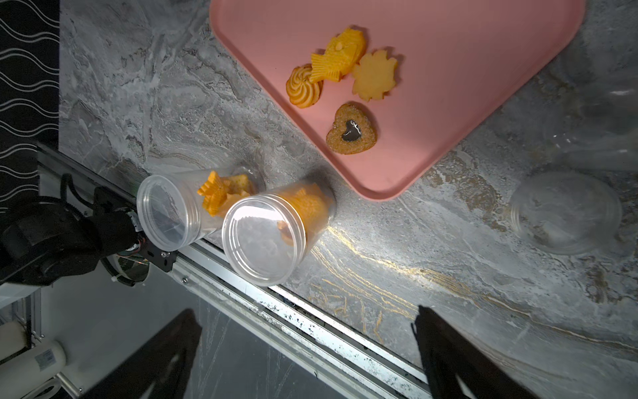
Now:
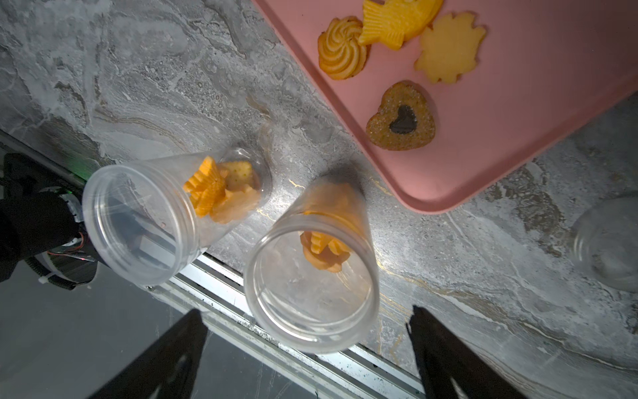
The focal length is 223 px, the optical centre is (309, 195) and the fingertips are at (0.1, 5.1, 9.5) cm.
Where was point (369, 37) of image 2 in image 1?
[315, 77]
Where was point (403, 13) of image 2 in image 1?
[336, 58]
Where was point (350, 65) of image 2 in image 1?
[308, 97]
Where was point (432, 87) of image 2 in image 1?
[368, 104]
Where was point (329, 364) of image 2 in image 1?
[324, 345]
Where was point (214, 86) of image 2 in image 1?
[223, 124]
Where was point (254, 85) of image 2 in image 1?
[249, 120]
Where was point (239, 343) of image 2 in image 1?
[250, 328]
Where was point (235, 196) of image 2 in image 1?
[233, 197]
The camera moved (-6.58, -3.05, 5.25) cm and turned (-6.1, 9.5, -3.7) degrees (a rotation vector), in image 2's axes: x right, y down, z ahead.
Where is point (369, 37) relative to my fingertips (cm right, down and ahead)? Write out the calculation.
In image 1: (315, 77)
Lens distortion: small
Without the rotation = (315, 77) rotated by (6.1, -9.5, 3.7) degrees = (286, 43)
Disparity in x = 286 - 369 = -83 px
Pixels from centre = 286 - 309 = -23 px
Depth = (focal length × move right - pixels from centre × move ahead) / disparity = (223 × (-6.58) - (-23) × 5.25) / (-83) = (-1467.34 - (-120.75)) / (-83) = -1346.59 / (-83) = 16.2 cm
Right of the camera ≈ 4.4 cm
Down from the camera ≈ -10.7 cm
Offset = (right, down, depth) - fingertips = (4.4, -10.7, 16.2) - (0.1, 5.1, 9.5) = (4.3, -15.8, 6.7) cm
Between the fingers? no
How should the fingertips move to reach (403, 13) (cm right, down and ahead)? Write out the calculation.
In image 1: (336, 58)
Lens distortion: small
Without the rotation = (336, 58) rotated by (6.1, -9.5, 3.7) degrees = (310, 26)
Disparity in x = 310 - 403 = -93 px
Pixels from centre = 310 - 309 = 1 px
Depth = (focal length × move right - pixels from centre × move ahead) / disparity = (223 × (-6.58) - 1 × 5.25) / (-93) = (-1467.34 - 5.25) / (-93) = -1472.59 / (-93) = 15.8 cm
Right of the camera ≈ 6.7 cm
Down from the camera ≈ -12.0 cm
Offset = (right, down, depth) - fingertips = (6.7, -12.0, 15.8) - (0.1, 5.1, 9.5) = (6.6, -17.1, 6.3) cm
Between the fingers? no
